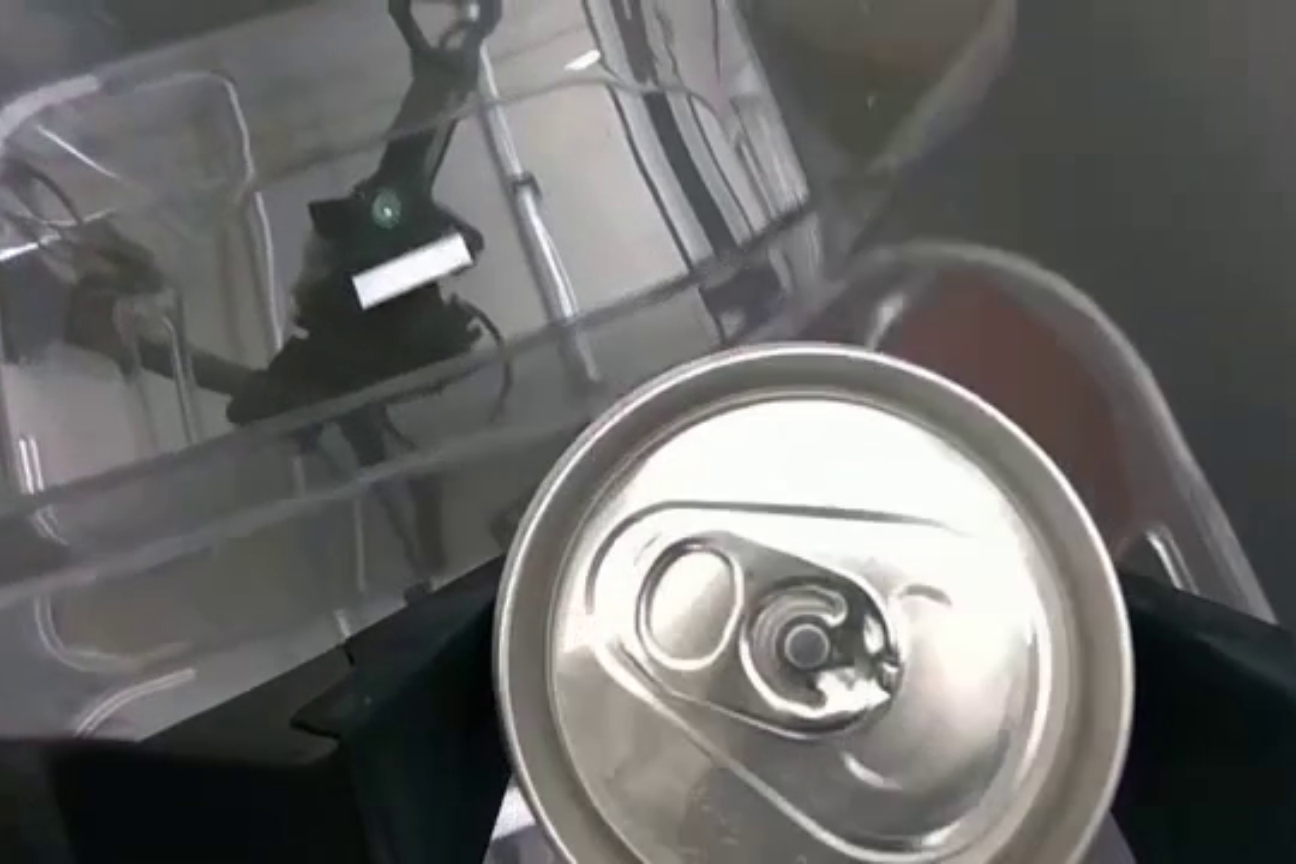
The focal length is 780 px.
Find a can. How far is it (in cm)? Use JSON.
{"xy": [814, 644], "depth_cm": 7.7}
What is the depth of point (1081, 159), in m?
0.223
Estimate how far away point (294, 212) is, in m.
0.221
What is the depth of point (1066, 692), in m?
0.076
